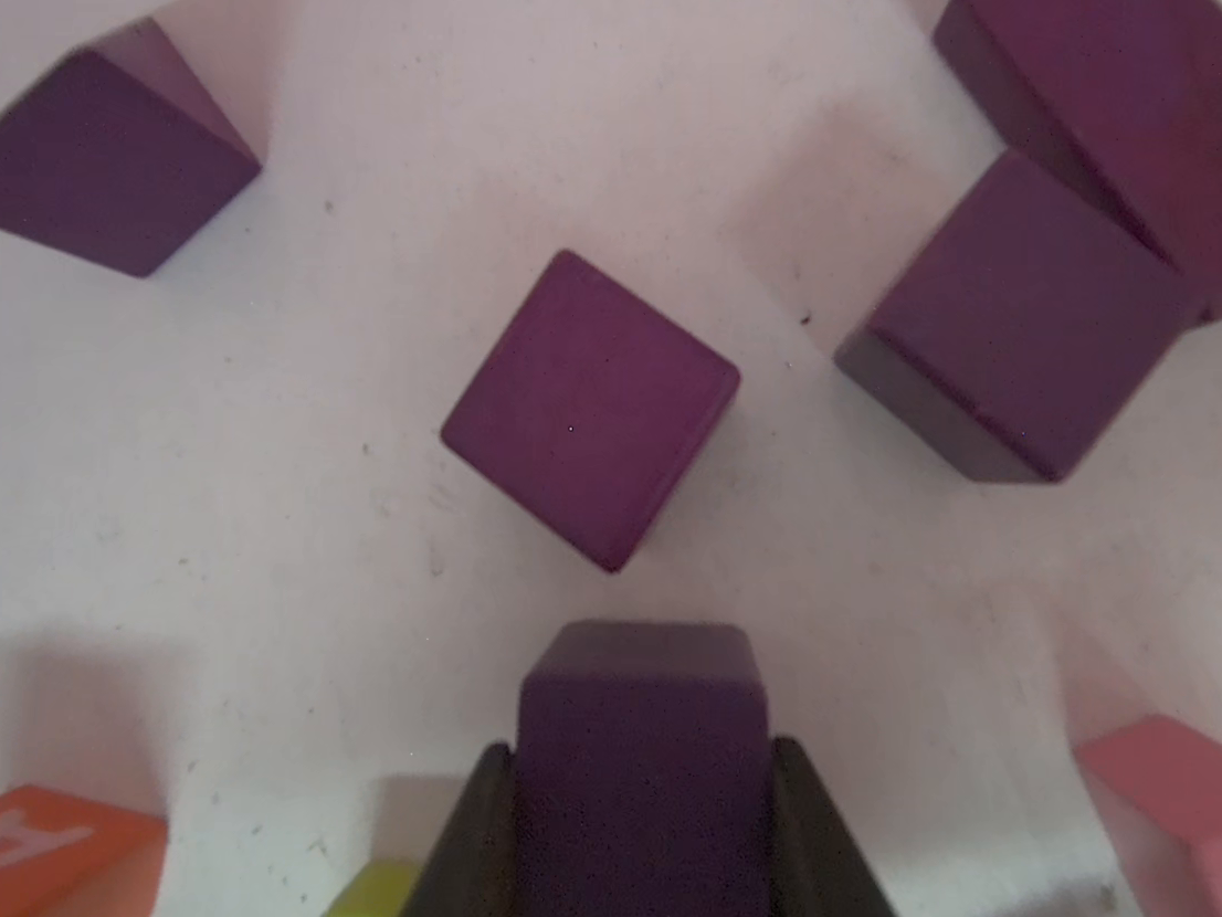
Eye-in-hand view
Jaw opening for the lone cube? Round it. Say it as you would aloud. Three centimetres
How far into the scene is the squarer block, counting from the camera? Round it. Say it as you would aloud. Nine centimetres
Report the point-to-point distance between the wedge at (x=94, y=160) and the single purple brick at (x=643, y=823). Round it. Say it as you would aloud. Twelve centimetres
